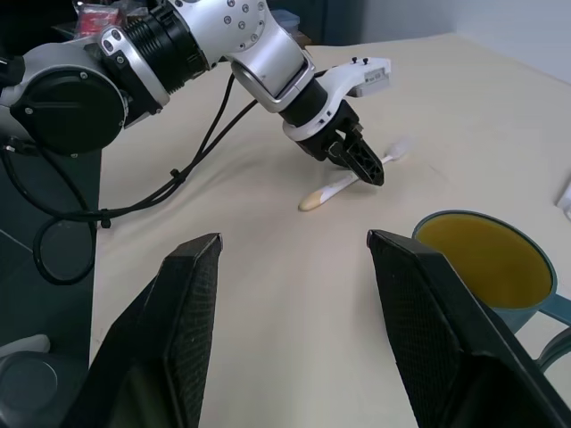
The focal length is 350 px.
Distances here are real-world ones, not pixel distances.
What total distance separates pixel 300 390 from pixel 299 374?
0.011 meters

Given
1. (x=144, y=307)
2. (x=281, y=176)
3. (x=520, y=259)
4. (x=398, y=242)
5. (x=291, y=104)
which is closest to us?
(x=144, y=307)

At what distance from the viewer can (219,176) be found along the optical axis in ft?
1.363

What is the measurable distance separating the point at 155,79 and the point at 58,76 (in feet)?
0.202

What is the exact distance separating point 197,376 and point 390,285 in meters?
0.050

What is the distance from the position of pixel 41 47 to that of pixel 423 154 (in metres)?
0.397

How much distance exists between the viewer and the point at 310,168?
42.1cm

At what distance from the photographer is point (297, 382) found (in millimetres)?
240

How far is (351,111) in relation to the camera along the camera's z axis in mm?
332

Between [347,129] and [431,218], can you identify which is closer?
[431,218]

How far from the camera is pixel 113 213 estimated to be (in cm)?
34.1

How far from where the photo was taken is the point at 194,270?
7.3cm

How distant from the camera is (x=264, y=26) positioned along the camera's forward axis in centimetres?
27.4

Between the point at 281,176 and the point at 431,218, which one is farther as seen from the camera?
the point at 281,176

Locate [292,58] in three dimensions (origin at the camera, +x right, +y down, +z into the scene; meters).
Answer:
(0.009, -0.129, 0.291)

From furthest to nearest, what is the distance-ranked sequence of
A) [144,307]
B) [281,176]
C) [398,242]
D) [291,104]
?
[281,176] → [291,104] → [398,242] → [144,307]

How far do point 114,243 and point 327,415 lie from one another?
24.8cm

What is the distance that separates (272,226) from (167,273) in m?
0.282

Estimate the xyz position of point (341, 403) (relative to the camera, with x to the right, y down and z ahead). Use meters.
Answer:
(0.039, 0.125, 0.229)

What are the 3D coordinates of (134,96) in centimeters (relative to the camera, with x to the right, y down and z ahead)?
(-10.8, -8.6, 25.7)

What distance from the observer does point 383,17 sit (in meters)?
1.038

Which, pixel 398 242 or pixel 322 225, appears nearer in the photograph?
pixel 398 242

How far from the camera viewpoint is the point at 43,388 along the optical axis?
0.352m
